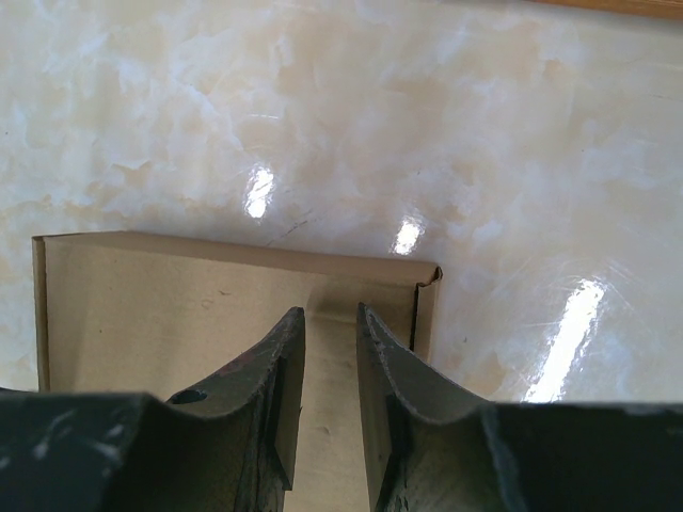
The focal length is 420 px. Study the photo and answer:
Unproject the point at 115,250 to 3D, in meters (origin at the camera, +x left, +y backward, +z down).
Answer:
(0.098, -0.180, -0.004)

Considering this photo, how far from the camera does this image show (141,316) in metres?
0.180

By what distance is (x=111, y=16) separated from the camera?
0.231 metres

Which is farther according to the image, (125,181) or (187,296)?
(125,181)

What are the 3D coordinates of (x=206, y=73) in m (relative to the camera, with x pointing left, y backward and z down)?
(0.070, -0.216, -0.097)

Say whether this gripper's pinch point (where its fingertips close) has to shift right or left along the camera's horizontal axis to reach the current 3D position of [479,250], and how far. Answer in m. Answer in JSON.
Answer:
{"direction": "right", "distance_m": 0.065}

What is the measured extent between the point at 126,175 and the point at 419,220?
169 mm

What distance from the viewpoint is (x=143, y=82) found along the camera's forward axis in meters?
0.229

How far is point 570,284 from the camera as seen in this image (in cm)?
17.5

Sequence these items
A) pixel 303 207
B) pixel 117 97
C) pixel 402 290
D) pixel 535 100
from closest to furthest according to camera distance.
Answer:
pixel 402 290
pixel 535 100
pixel 303 207
pixel 117 97

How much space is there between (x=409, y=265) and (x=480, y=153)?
0.188ft

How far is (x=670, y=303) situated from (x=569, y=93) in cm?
9.3

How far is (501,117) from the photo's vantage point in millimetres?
176

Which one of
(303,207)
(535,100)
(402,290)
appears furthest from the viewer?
(303,207)

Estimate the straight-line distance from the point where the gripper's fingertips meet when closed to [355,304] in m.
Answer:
0.012

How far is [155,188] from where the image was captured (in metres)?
0.233

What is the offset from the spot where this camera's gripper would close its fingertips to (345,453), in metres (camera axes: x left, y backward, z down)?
(-0.005, -0.010, 0.054)

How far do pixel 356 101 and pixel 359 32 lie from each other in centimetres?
3.1

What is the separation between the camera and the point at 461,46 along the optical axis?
0.178 meters

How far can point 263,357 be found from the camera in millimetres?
96

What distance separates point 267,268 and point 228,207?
73 mm

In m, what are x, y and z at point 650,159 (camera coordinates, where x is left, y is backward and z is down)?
(-0.121, -0.162, -0.039)

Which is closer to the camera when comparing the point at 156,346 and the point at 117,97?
the point at 156,346

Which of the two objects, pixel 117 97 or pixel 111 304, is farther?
pixel 117 97

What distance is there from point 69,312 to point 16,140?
14.5 cm

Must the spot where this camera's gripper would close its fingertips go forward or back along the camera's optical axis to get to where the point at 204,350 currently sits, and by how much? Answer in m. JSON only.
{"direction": "forward", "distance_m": 0.024}

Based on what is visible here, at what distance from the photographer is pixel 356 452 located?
0.517 feet
